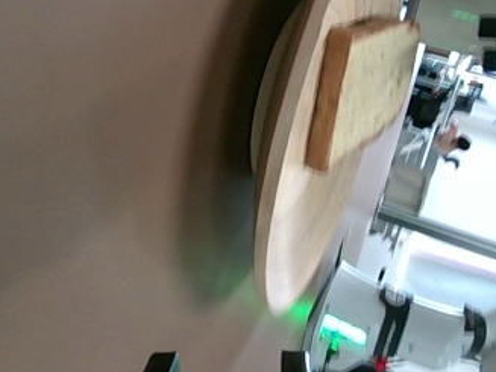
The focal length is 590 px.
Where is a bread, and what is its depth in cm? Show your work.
Pixel: (370, 53)
Opposite edges: (353, 147), (376, 18)
Size in the image = √((376 − 353)² + (147 − 18)²) = 131 px
Physical size ≈ 8.8 cm
Distance from the camera = focal length × physical size ÷ size in the image = 590 × 8.8 ÷ 131 = 39.6 cm
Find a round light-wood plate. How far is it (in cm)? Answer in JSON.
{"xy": [302, 201], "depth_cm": 43.7}
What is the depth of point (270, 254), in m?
0.333
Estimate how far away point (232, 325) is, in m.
0.486
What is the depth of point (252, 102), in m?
0.358
